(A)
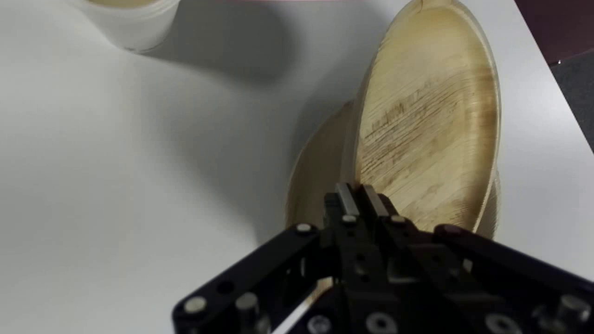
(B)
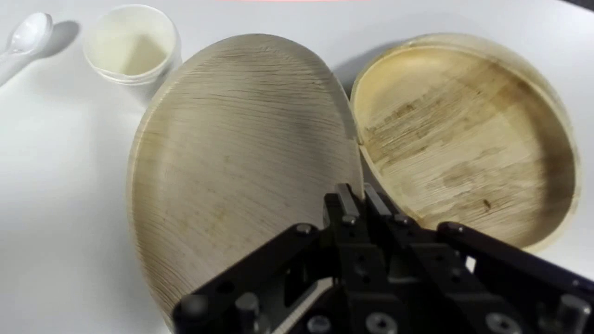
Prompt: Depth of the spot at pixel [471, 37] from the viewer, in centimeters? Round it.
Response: 41 cm

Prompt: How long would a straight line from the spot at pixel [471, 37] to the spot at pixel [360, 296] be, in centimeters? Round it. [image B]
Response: 44 cm

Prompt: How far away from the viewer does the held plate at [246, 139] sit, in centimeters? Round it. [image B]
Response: 21 cm

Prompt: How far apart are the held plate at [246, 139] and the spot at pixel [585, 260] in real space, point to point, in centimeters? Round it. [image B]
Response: 39 cm

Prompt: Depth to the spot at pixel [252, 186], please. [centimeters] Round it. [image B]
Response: 21 cm

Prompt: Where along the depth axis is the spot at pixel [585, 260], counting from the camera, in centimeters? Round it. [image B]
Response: 34 cm

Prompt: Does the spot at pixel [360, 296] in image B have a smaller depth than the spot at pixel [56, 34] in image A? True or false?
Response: True

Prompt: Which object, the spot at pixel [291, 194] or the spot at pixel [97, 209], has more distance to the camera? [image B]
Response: The spot at pixel [97, 209]

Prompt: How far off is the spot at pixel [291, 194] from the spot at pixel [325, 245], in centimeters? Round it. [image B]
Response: 8 cm

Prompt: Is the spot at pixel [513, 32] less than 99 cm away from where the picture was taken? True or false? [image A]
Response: True

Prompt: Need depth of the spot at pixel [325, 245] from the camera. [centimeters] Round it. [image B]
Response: 12 cm

